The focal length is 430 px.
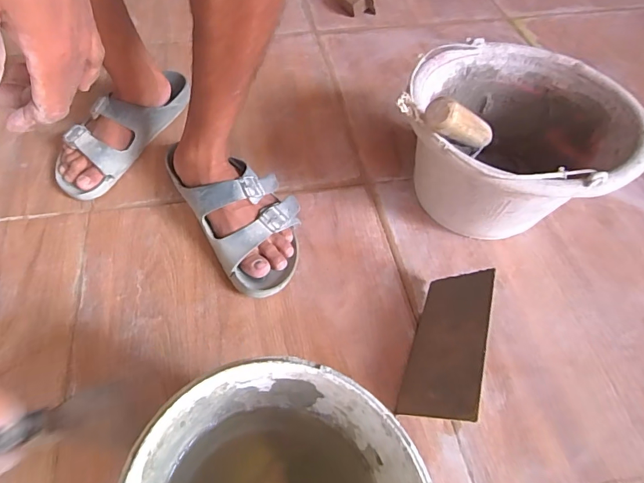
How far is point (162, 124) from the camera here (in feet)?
2.085

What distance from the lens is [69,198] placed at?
556 millimetres

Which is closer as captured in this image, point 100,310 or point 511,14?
point 100,310

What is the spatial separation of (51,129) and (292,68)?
42.4 centimetres

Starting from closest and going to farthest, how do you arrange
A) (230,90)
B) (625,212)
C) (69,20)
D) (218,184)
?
(69,20), (230,90), (218,184), (625,212)

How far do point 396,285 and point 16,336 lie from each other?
45.0 cm

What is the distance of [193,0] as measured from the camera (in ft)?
1.296

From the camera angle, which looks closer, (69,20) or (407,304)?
(69,20)

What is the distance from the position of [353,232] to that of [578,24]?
704mm

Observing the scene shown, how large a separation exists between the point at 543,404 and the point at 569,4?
0.838 m

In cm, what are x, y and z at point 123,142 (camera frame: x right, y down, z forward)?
(-28.5, -14.2, 57.6)

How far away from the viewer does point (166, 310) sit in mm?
490

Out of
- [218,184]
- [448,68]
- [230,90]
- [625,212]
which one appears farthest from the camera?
[625,212]

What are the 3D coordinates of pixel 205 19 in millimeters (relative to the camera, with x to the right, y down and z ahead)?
(-113, -214, 395)

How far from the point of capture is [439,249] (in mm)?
580

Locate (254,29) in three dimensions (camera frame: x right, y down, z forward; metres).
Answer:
(-0.064, -0.198, 0.391)

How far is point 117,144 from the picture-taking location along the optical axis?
22.49 inches

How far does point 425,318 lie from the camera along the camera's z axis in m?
0.522

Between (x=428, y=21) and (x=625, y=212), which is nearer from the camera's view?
(x=625, y=212)

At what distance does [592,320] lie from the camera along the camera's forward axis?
22.02 inches

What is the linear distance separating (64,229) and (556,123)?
668mm

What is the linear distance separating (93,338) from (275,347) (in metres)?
0.207

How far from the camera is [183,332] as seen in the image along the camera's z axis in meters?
0.479
